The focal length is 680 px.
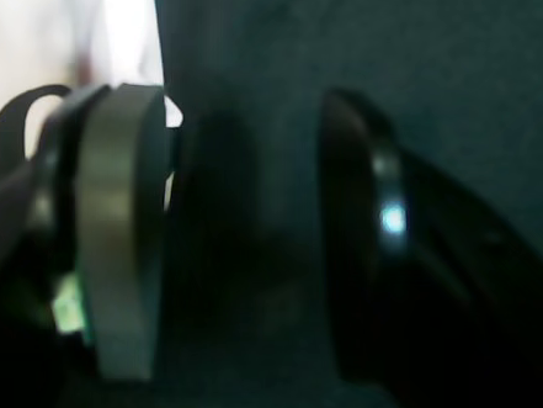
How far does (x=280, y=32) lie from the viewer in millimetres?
174

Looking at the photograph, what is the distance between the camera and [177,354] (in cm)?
20.8

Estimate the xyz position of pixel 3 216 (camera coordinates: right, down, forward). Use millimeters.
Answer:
(-35, 2, 87)

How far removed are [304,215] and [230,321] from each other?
4.1 cm

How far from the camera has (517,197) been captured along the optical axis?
0.595 ft

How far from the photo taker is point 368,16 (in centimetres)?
17.0

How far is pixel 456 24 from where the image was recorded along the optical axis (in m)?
0.169

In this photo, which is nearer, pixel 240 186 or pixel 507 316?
pixel 507 316

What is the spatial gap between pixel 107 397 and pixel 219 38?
11.9cm

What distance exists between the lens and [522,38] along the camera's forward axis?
0.553 ft

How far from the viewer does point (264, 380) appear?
20.7cm

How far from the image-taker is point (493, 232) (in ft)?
0.275

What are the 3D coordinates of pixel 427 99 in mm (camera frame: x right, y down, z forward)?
(40, -27, 175)

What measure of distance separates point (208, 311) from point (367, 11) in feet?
0.316

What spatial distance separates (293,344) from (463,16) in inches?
4.04

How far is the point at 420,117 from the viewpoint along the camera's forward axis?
0.177 metres

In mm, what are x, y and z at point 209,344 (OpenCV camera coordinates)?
(-19, 43, 205)

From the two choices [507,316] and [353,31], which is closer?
[507,316]

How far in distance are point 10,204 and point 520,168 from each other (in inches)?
5.28

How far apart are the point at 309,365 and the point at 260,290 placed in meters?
0.028
